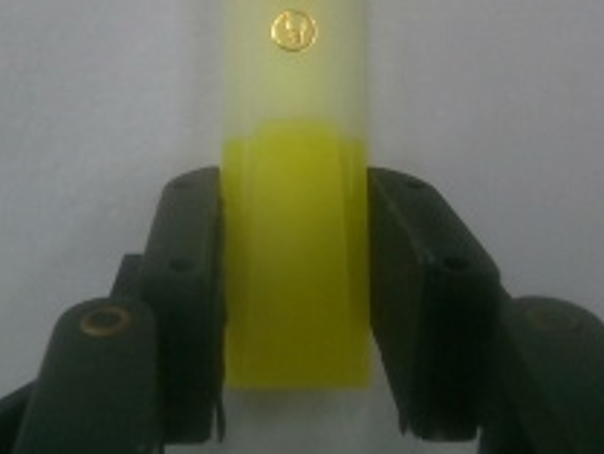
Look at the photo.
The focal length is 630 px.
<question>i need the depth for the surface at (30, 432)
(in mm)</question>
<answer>Roughly 53 mm.</answer>
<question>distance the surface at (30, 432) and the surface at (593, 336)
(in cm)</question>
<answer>Roughly 5.7 cm.</answer>
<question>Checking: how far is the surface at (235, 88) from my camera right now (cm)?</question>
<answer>Roughly 9.7 cm.</answer>
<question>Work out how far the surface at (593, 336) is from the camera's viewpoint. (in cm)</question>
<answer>Roughly 7.1 cm.</answer>
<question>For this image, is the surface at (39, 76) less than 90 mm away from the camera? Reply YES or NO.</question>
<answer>NO.</answer>
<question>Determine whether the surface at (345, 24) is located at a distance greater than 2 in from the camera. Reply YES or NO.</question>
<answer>YES.</answer>
